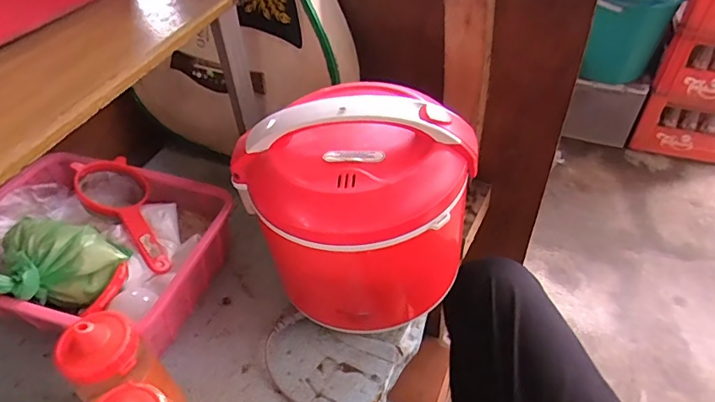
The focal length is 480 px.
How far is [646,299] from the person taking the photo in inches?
59.54

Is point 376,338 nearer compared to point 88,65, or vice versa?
point 88,65

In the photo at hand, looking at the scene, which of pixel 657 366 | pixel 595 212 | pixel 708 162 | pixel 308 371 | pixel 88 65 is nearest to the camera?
pixel 88 65

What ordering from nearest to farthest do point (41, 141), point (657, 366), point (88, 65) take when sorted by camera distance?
1. point (41, 141)
2. point (88, 65)
3. point (657, 366)

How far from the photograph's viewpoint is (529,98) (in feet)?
2.02

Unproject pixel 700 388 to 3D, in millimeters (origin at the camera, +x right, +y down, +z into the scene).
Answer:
(931, 511, 1292)

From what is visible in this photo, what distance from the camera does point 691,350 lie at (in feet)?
4.51

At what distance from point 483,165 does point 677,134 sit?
5.232ft

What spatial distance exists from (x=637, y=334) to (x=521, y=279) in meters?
1.06

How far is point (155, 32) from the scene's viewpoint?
1.551 ft

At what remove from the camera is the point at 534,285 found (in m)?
0.61

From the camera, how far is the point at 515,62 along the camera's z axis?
1.928ft

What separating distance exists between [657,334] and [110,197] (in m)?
1.51

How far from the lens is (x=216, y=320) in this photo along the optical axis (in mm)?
591

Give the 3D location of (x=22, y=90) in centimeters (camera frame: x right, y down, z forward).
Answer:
(-29.4, -9.7, 41.7)

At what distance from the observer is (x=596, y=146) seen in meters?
1.95

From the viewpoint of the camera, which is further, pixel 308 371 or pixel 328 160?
pixel 308 371

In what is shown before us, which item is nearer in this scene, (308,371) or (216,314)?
(308,371)

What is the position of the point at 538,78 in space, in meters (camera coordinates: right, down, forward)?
(0.227, -0.154, 0.595)

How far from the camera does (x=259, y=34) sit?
62.5 centimetres

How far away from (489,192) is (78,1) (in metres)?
0.60

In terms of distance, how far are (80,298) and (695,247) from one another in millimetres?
1909

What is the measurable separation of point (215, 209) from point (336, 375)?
0.26m
